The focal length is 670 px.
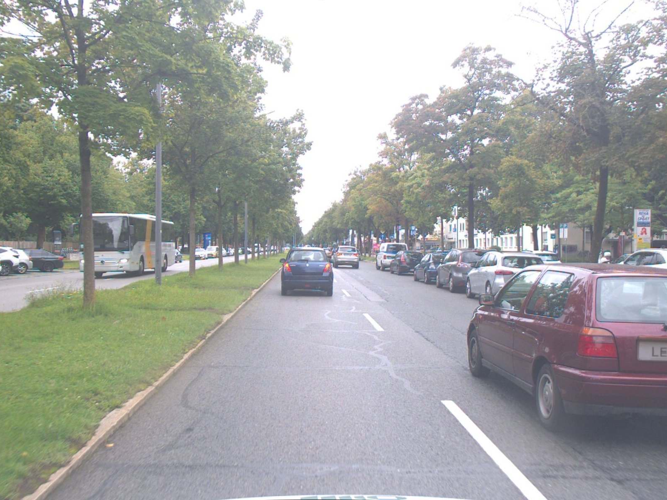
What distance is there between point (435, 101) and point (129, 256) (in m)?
17.0

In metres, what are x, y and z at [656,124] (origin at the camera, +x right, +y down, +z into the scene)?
(8.37, -3.10, 17.64)

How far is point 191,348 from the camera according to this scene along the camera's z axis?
9426 millimetres

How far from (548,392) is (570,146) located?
50.1 ft

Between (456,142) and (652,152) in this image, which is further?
(456,142)

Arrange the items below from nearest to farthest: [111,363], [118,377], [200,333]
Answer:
[118,377], [111,363], [200,333]

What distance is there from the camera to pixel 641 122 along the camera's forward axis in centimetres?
1730

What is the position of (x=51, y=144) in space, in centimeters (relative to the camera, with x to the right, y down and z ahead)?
(-2547, -911, 6018)

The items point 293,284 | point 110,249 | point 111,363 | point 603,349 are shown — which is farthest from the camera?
point 110,249

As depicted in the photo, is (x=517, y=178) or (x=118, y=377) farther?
(x=517, y=178)

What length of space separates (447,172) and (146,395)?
29.2m

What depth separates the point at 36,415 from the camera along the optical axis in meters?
5.28

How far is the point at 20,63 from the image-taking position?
30.1ft

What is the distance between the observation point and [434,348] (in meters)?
10.6

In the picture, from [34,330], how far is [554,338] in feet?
25.9

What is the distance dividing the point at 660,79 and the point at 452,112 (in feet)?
50.2

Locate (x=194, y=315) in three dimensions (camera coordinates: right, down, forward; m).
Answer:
(-2.66, 1.18, 12.78)

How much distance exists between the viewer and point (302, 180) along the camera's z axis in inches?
1606

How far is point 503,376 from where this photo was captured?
736 centimetres

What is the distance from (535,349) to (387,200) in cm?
5535

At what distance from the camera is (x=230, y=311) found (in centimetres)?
1489

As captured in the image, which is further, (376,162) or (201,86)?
(376,162)

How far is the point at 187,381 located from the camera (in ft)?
25.5
